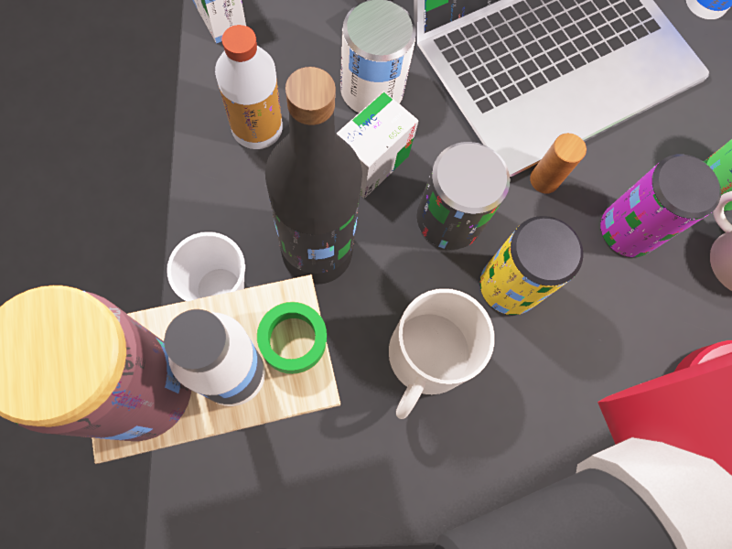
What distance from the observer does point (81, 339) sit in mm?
274

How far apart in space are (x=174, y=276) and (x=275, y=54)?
1.027 feet

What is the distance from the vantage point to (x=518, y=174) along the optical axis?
2.279 ft

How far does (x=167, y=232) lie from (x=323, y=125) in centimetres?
32.6

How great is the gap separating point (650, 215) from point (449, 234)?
192 mm

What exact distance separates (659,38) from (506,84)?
0.21 metres

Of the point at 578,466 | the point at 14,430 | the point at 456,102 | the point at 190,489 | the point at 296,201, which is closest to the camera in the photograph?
the point at 578,466

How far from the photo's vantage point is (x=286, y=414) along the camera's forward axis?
16.49 inches

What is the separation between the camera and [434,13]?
2.317ft

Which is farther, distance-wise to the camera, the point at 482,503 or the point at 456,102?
the point at 456,102

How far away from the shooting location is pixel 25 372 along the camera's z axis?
0.27 m

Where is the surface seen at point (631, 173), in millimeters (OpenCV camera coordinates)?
(307, -117, 710)

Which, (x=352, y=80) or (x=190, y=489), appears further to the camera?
(x=352, y=80)

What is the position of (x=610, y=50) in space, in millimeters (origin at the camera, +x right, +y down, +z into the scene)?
(295, -270, 742)

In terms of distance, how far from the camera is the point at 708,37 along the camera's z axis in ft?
2.54

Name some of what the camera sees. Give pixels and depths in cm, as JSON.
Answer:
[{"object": "jar", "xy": [84, 369], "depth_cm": 27.1}, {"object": "can", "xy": [532, 265], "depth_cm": 53.9}]

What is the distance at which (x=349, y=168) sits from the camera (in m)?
0.46

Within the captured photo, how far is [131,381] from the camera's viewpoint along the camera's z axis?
11.43 inches
